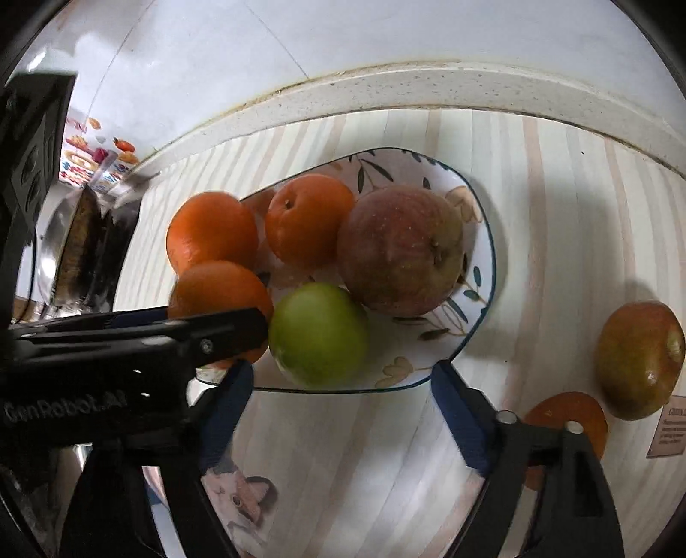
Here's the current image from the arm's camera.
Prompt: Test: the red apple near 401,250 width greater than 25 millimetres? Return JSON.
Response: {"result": true}

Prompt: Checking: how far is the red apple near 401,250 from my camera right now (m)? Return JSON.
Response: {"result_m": 0.101}

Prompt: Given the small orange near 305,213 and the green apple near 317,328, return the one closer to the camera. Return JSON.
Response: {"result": "green apple"}

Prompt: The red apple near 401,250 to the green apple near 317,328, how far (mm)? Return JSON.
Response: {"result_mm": 48}

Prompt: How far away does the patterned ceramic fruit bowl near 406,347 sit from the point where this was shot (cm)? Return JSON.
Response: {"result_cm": 14.3}

